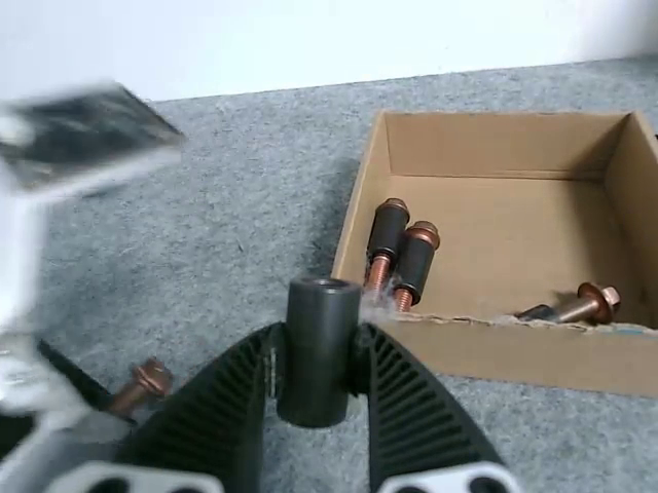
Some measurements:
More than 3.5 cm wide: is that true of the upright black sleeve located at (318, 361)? no
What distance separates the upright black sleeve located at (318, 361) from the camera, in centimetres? In this image, the depth of the upright black sleeve located at (318, 361) is roughly 11.7 cm.
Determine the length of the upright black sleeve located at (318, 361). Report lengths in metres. The maximum extent of the upright black sleeve located at (318, 361) is roughly 0.038 m.
